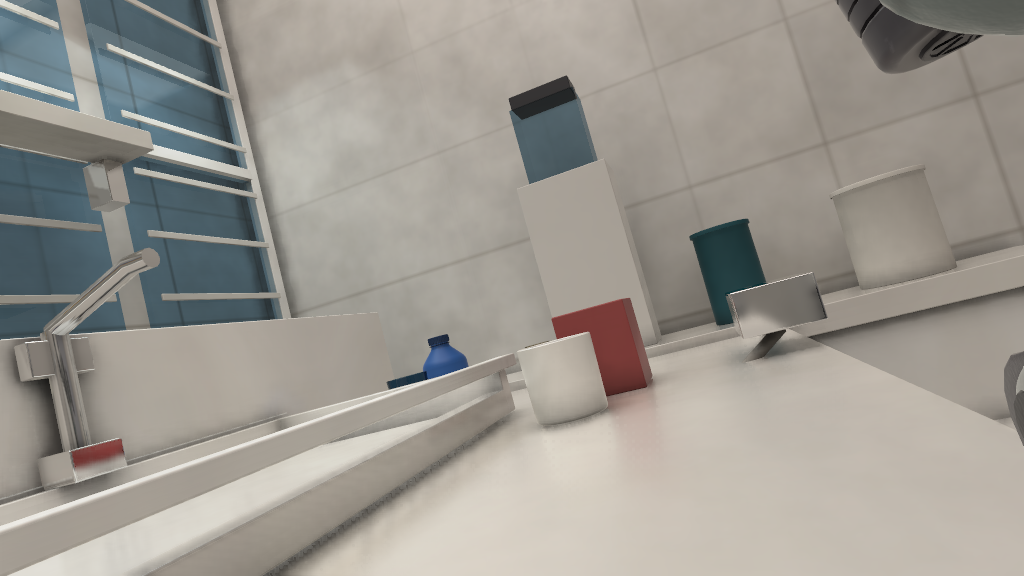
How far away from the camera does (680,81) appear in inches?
56.22

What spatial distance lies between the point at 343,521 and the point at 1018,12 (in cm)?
48.0

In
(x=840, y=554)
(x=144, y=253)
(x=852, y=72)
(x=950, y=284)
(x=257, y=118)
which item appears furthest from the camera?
(x=257, y=118)

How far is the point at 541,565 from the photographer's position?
0.913ft

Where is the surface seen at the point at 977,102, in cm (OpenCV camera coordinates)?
(98.2, -39.1, 124.6)

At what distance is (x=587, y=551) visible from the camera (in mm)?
280

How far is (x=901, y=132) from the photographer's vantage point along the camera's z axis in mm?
1288

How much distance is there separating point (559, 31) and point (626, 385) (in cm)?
108.4

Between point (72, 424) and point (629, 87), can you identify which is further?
point (629, 87)

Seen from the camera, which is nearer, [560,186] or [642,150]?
[560,186]

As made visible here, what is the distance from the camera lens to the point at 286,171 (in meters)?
1.770

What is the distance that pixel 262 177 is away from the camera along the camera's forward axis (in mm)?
1796

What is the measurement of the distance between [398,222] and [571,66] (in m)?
0.624

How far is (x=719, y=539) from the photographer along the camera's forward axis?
10.00 inches

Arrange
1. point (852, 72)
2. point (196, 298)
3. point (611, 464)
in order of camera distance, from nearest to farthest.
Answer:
point (611, 464)
point (852, 72)
point (196, 298)

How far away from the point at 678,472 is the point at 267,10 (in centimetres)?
191.4

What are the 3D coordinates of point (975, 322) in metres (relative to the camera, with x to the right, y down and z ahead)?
(0.794, 0.059, 1.012)

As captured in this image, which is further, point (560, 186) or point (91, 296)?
point (560, 186)

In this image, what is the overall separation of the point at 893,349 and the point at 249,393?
110.4 centimetres

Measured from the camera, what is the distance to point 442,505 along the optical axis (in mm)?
442

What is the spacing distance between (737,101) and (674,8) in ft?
0.915

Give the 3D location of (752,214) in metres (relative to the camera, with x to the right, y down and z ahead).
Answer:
(0.562, -0.172, 1.379)

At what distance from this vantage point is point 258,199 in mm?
1737
